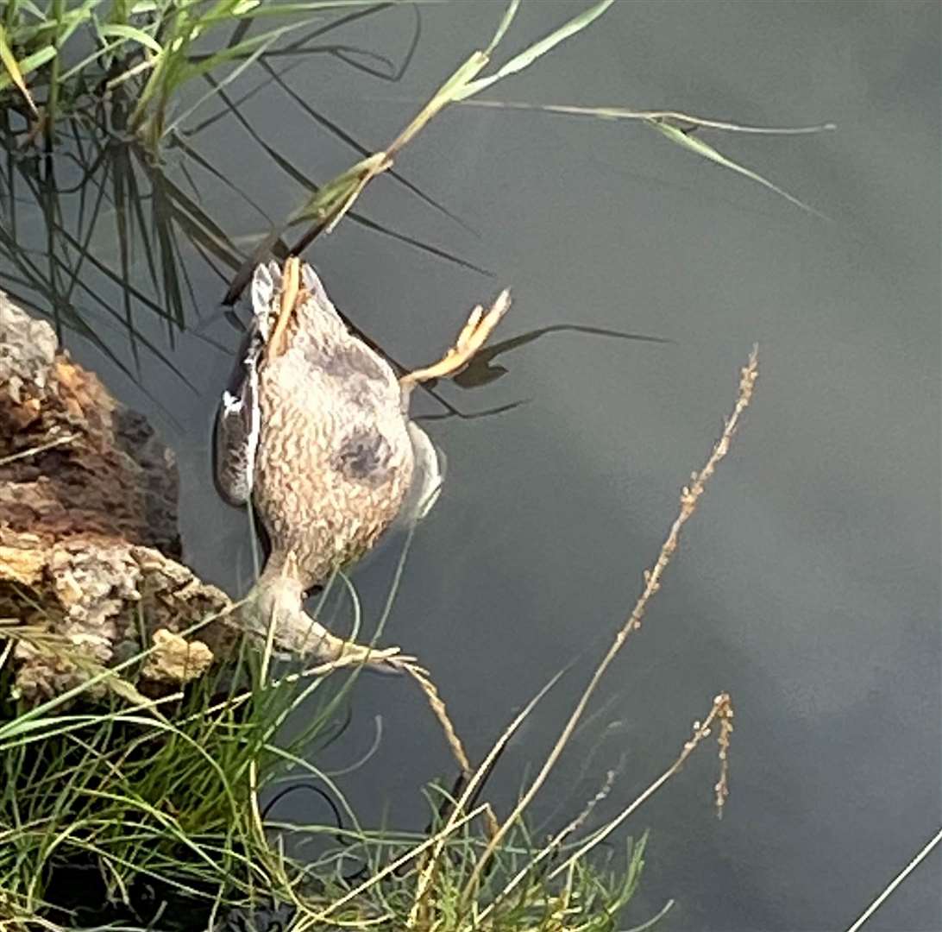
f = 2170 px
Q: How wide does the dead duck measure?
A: 0.2 metres
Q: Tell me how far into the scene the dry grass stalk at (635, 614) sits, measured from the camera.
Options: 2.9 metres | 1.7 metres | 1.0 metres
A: 1.7 metres
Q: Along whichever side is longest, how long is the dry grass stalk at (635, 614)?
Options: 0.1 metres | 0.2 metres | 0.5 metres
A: 0.5 metres
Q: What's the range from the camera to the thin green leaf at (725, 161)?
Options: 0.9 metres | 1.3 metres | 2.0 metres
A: 2.0 metres
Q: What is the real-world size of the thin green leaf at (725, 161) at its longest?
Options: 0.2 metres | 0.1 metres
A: 0.2 metres
